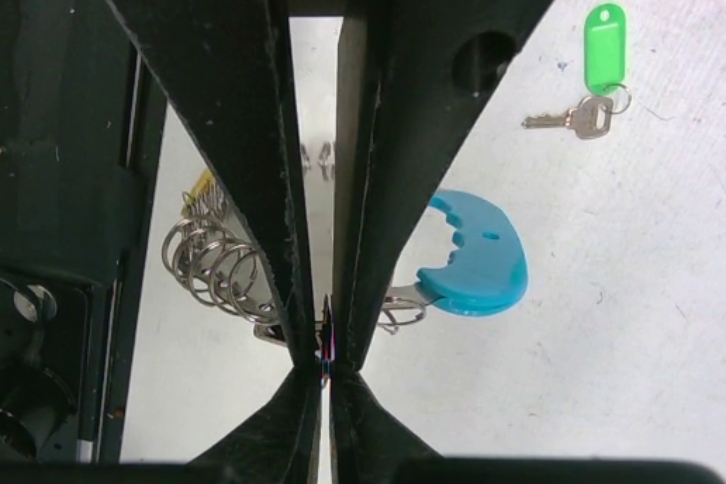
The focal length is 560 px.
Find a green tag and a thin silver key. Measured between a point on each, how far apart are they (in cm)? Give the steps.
Green tag: pixel (607, 23), depth ≈ 31.2 cm
Thin silver key: pixel (581, 120), depth ≈ 33.7 cm
Offset in the image plane ≈ 4.8 cm
Depth offset = 33.7 − 31.2 = 2.5 cm
Straight-line distance = √(offset in the image plane² + depth offset²) = √(4.8² + 2.5²) = 5.4 cm
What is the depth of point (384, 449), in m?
0.084
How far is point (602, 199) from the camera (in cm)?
36.0
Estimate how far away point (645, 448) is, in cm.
45.3
